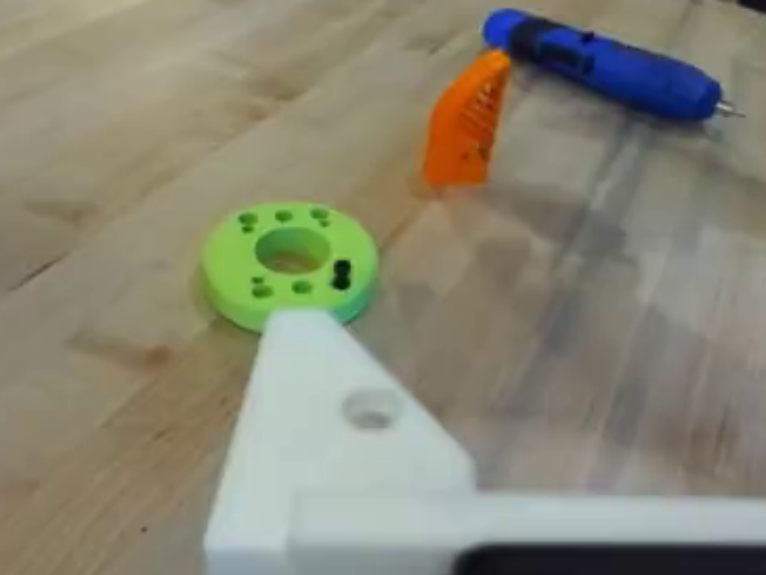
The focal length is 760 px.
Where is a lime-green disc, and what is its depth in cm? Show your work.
Position in the image: (288, 252)
Edges: (202, 267), (376, 267)
Span in the image = 376 - 202 = 174 px
Actual span ~ 8.5 cm
Distance = focal length * actual span / span in the image = 760 * 8.5 / 174 = 37.1 cm
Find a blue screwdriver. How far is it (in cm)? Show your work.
Position in the image: (647, 80)
Edges: (486, 27), (739, 111)
Span in the image = sqrt((739 - 486)**2 + (111 - 27)**2) = 267 px
Actual span ~ 22.6 cm
Distance = focal length * actual span / span in the image = 760 * 22.6 / 267 = 64.3 cm
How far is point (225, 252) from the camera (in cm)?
38.3
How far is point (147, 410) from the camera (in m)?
0.33
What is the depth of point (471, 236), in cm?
45.9
